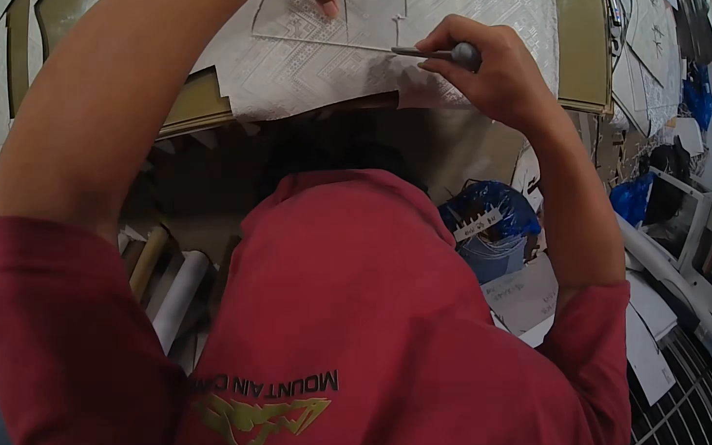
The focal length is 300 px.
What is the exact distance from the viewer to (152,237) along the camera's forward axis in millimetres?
1243

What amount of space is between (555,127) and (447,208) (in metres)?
1.226

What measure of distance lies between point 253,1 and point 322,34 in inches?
3.52

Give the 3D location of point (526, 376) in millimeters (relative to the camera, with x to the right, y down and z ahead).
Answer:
(121, 109, 165)

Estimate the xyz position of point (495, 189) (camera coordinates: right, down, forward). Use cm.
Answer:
(66.7, -15.6, 131.8)

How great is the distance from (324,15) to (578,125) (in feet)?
5.479

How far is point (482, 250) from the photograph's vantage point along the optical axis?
1.260m

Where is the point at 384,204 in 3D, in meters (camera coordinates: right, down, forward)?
(0.030, -0.020, 0.321)

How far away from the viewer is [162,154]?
1134 mm

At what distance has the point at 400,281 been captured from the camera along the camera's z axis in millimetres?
242

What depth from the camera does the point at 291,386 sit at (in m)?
0.144

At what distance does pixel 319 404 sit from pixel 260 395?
0.034 metres

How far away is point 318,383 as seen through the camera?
142 millimetres

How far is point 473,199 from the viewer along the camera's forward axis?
4.367 ft

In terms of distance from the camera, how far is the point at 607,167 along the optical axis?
4.635 feet

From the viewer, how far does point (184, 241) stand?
1356 mm
